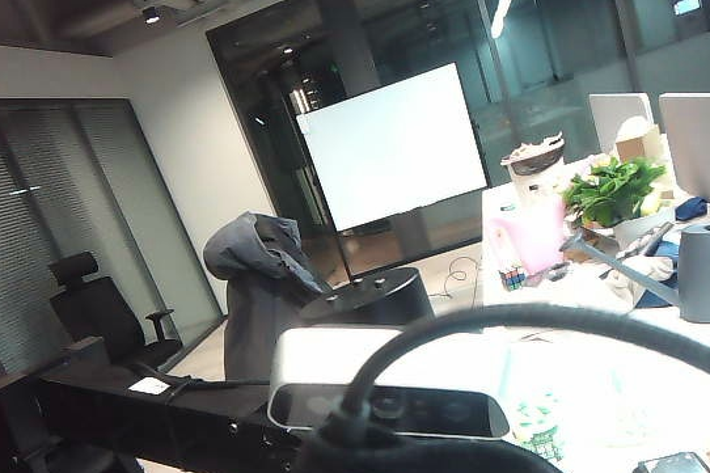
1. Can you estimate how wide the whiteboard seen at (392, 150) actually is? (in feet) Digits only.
3.9
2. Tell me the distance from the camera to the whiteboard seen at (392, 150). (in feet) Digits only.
14.4
